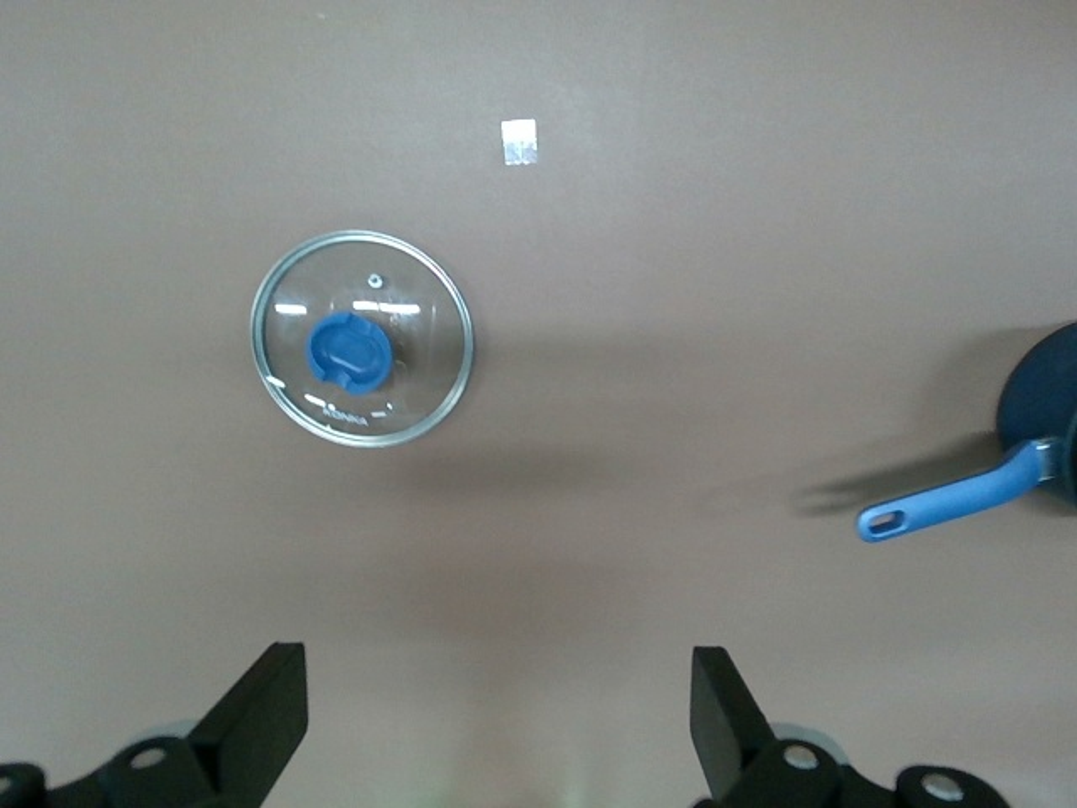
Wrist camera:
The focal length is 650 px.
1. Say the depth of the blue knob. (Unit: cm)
About 46.5 centimeters
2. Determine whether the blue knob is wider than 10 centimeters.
No
